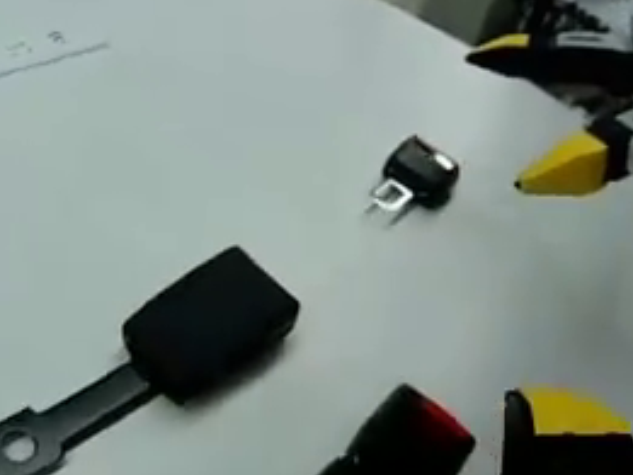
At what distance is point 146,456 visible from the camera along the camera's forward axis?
0.201 m

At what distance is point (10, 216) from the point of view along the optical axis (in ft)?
0.853

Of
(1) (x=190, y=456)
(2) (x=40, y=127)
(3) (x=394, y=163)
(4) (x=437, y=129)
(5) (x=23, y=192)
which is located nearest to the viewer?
(1) (x=190, y=456)

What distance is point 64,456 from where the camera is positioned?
0.187 metres

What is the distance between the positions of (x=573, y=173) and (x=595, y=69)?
101 mm

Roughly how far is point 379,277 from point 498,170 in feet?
0.677

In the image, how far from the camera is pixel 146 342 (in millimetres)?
217

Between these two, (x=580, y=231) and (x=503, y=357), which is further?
(x=580, y=231)

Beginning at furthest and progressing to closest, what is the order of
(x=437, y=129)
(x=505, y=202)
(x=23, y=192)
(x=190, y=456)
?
1. (x=437, y=129)
2. (x=505, y=202)
3. (x=23, y=192)
4. (x=190, y=456)

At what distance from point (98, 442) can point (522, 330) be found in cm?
26.1

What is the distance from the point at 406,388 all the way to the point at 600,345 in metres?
0.192

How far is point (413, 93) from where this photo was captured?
0.519 meters

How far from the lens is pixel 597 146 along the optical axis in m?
0.240

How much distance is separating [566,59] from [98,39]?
40.1 centimetres

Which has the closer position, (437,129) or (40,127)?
(40,127)

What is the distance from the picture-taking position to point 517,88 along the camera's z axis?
63.5cm

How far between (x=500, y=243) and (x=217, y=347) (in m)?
0.247

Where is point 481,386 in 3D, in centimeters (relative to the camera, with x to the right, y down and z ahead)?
(9.8, 8.8, 28.4)

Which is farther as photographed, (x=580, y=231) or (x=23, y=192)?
(x=580, y=231)

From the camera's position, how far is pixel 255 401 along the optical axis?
0.238m

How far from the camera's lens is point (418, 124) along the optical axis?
0.474m

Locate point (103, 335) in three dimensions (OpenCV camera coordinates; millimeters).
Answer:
(-101, 51, 233)

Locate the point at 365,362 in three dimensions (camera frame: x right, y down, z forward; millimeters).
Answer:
(28, 67, 273)
